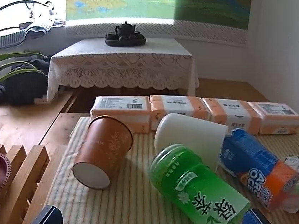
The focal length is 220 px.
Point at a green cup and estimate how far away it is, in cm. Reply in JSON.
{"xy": [198, 196], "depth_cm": 22.3}
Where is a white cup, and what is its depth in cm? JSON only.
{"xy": [189, 135], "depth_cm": 30.6}
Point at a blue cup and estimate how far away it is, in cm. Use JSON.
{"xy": [255, 164], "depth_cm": 26.9}
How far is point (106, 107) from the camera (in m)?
0.40
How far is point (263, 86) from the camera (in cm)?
155.9
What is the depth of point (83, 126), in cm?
43.0
